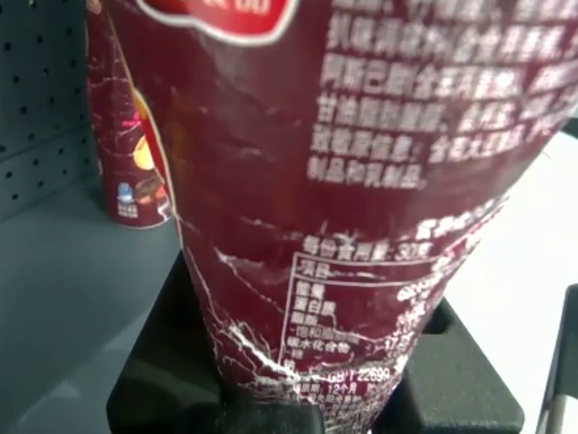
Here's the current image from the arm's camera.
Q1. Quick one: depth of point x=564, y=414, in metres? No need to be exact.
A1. 0.44 metres.

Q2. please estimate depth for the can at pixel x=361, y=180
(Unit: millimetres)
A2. 43 millimetres.

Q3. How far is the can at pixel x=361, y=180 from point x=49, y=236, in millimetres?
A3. 366 millimetres.

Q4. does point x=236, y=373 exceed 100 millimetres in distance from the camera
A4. No.

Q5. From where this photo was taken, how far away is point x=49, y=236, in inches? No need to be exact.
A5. 14 inches.

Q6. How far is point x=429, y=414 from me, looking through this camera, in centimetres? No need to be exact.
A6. 7 centimetres.

